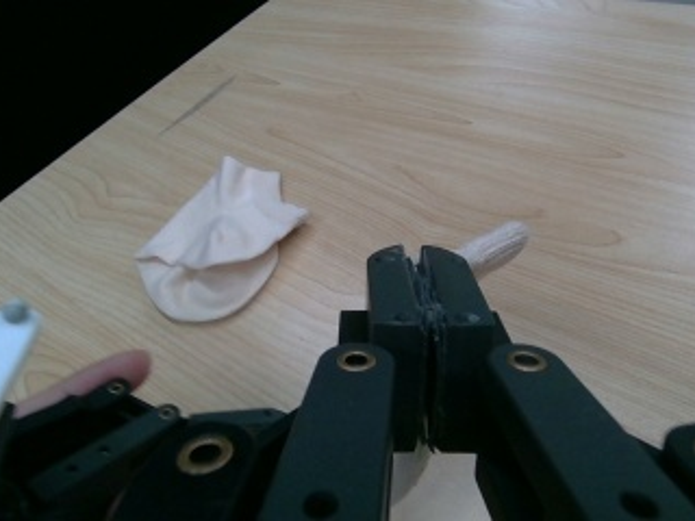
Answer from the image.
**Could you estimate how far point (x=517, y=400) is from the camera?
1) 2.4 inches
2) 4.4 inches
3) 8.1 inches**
1) 2.4 inches

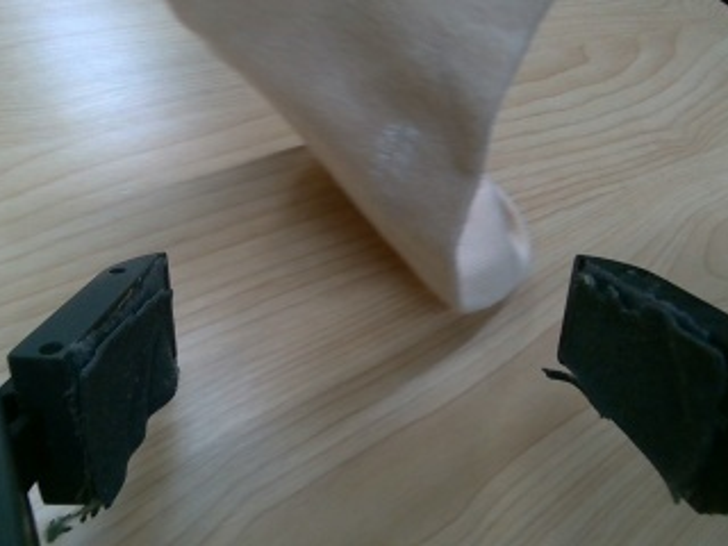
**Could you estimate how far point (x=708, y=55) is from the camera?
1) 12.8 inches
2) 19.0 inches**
1) 12.8 inches

